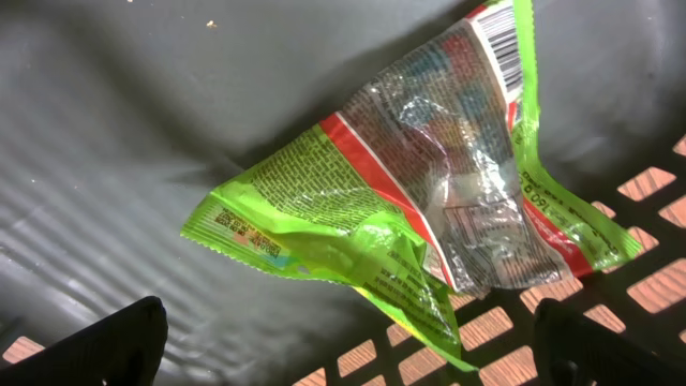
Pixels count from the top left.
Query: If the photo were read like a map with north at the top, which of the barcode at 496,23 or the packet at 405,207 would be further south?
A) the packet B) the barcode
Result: A
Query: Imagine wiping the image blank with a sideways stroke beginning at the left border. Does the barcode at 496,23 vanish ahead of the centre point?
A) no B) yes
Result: A
